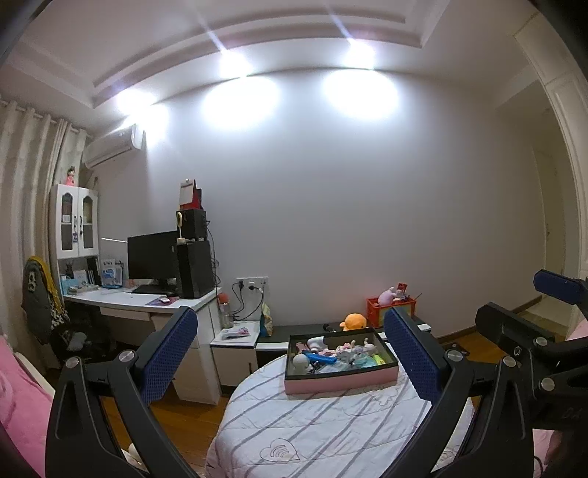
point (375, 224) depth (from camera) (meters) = 1.6
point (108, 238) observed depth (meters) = 1.8
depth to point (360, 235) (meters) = 1.6
